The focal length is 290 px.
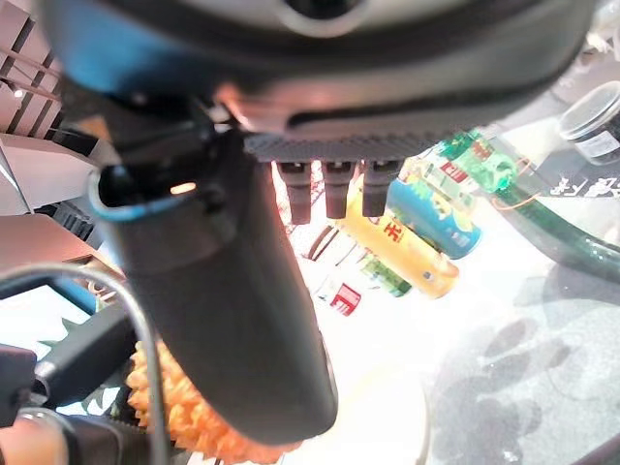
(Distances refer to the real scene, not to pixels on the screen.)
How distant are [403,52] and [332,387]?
118 millimetres

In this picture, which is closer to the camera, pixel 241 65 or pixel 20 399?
pixel 241 65

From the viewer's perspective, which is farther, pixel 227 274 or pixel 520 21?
pixel 227 274

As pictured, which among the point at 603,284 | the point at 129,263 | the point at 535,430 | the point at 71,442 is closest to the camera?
the point at 129,263

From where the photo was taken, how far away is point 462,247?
1.355 feet

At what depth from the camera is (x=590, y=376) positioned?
0.729 ft

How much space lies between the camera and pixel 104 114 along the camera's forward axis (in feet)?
0.16

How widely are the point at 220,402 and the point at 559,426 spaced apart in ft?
0.87

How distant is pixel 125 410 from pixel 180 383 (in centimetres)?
11.2

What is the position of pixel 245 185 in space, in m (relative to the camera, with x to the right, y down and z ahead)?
(-0.014, -0.012, 0.063)

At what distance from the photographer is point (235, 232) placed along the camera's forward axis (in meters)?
0.06

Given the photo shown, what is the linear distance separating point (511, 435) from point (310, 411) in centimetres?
22.9

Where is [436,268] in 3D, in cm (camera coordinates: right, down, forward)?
(17.0, 3.7, 38.7)

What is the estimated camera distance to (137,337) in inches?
8.89

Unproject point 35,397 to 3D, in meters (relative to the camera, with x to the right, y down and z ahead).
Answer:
(-0.168, 0.097, 0.177)

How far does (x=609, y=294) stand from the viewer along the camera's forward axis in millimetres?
251

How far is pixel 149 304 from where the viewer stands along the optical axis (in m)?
0.07

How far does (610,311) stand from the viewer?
241 millimetres

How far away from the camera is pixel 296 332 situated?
0.09 m

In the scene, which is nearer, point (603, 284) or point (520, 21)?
point (520, 21)

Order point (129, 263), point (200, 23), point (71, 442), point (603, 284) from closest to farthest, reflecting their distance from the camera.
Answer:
point (200, 23), point (129, 263), point (71, 442), point (603, 284)

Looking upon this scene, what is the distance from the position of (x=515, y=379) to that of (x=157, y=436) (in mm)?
292

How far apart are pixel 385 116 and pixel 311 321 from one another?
0.06 m
